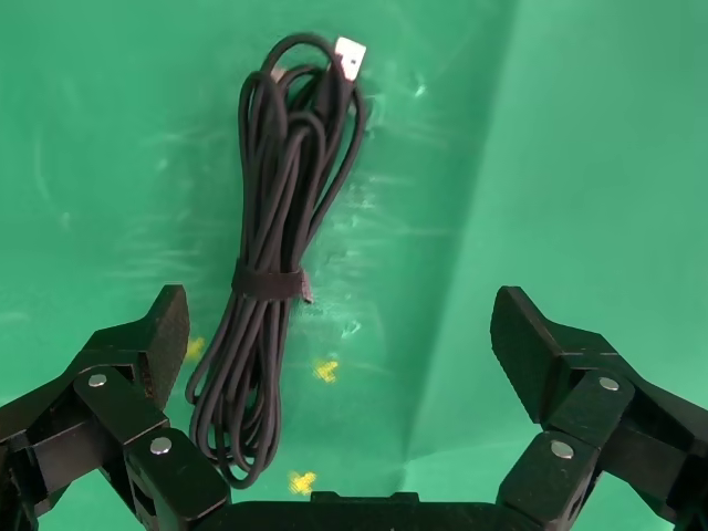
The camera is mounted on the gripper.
(1) What distance separates the point at (225,416) from the camera? Give it in m. Leave out the unit.
Solution: 0.197
(2) Quick check: how far is the point at (535,319) from the point at (590,398)? Give it in m. Leave out the unit.
Solution: 0.037
(3) More than 0.2 m between the camera and the point at (590,398)? Answer yes or no.
Solution: no
(4) What's the length of the vector from the point at (97,136) to the point at (389,145)? Give it in m. Leave out the unit.
Solution: 0.116
(5) What distance separates the point at (535,319) from the camera? Give it in m. Leave out the unit.
Solution: 0.137
(6) Please compare the point at (139,499) and the point at (389,145) and say which is nearer to the camera.
Solution: point at (139,499)
(7) Please tell me the depth of the point at (97,136) as seen from the camera. Give it in m. Leave out the unit.
Solution: 0.184
